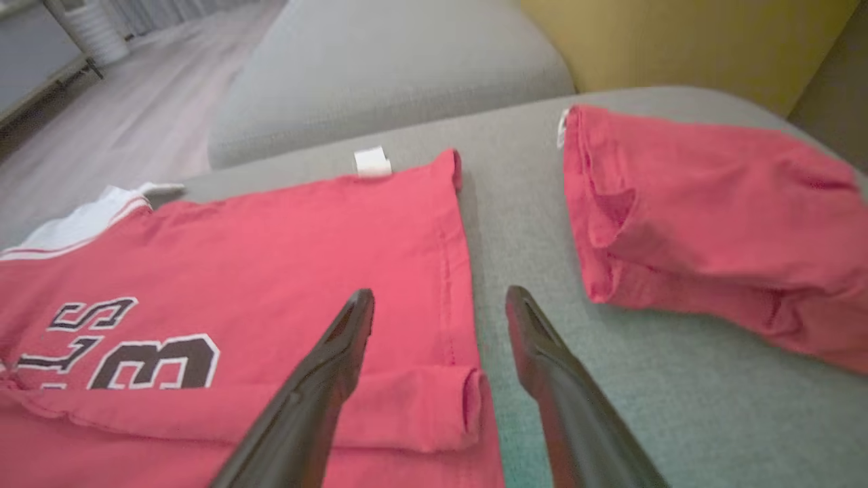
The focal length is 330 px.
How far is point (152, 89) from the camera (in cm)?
174.9
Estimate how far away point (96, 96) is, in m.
1.888
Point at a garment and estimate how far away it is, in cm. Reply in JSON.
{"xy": [173, 314], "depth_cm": 20.2}
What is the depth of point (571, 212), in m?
0.174
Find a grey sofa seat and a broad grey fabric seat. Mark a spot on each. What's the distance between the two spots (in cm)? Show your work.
Grey sofa seat: at (746, 415), depth ≈ 13.4 cm
Broad grey fabric seat: at (369, 66), depth ≈ 46.8 cm
Gap in the image plane ≈ 41.5 cm
Depth gap = 46.8 − 13.4 = 33.4 cm
Total distance = √(gap in the image plane² + depth gap²) = √(41.5² + 33.4²) = 53.3 cm
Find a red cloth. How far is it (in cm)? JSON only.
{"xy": [719, 212], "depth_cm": 15.4}
